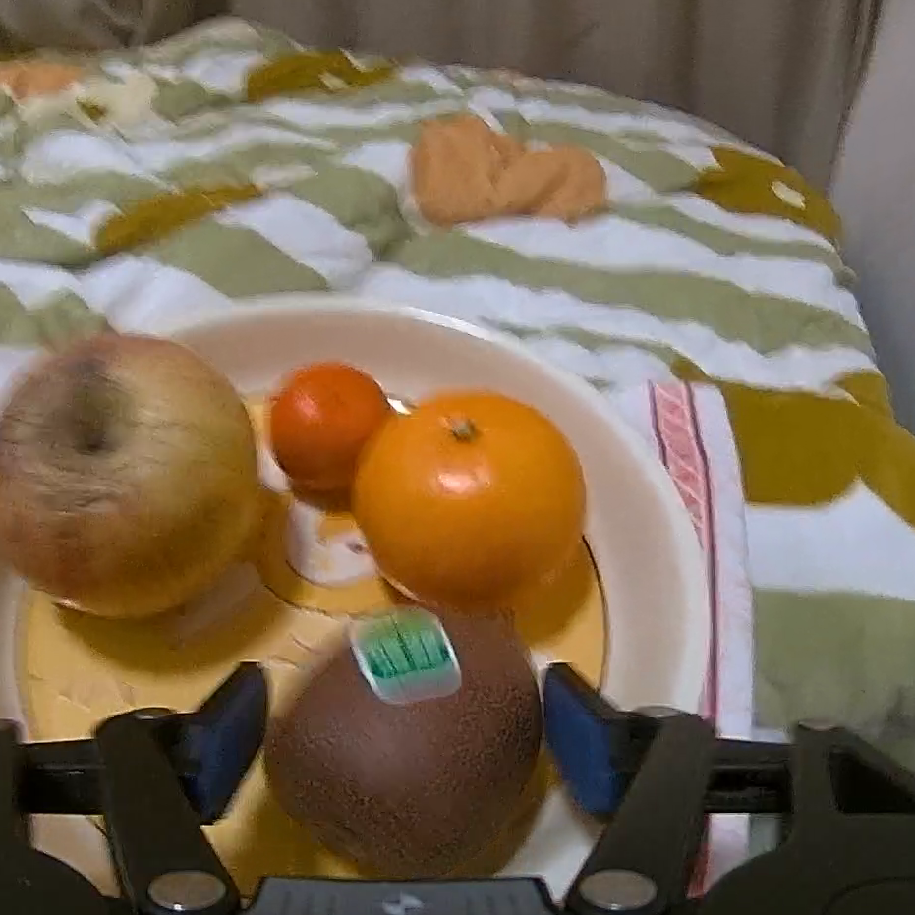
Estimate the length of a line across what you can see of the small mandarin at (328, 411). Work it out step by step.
Actual size ≈ 3.9 cm
Opposite edges: (290, 485), (352, 366)
Size in the image = √((352 − 290)² + (485 − 366)²) = 134 px
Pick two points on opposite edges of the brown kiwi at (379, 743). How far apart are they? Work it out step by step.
Actual size ≈ 4.8 cm
Opposite edges: (265, 748), (543, 737)
Size in the image = √((543 − 265)² + (748 − 737)²) = 278 px
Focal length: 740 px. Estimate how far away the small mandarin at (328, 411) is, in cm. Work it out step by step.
Distance from the camera = focal length × actual size / size in the image = 740 × 3.9 / 134 = 21.5 cm
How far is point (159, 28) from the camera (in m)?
1.077
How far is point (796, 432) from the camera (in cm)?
37.7
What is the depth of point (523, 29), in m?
1.051
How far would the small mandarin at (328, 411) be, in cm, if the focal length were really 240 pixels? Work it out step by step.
Distance from the camera = focal length × actual size / size in the image = 240 × 3.9 / 134 = 7.0 cm
